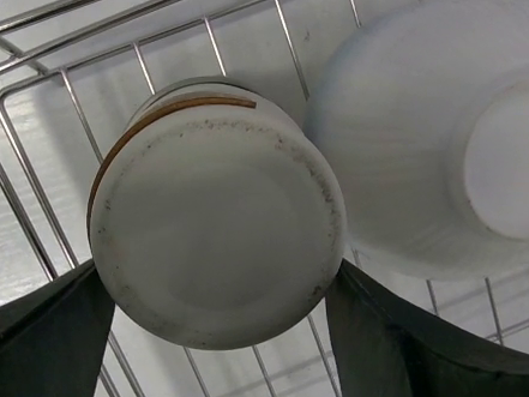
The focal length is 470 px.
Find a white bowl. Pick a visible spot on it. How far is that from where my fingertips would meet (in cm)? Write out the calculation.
Where the fingertips would meet: pixel (218, 267), depth ≈ 14.9 cm
White bowl: pixel (472, 152), depth ≈ 14.4 cm
Forward = object depth - fingertip depth = 14.4 - 14.9 = -0.5 cm
Right of the fingertips ≈ 7.8 cm
Down from the fingertips ≈ -3.6 cm
Straight-line distance = √(forward² + right² + down²) = √((-0.5)² + 7.8² + (-3.6)²) = 8.6 cm
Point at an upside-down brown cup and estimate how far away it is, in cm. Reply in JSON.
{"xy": [216, 240], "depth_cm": 11.5}
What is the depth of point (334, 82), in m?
0.18
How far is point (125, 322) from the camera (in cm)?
23.8
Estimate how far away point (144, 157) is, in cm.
10.7
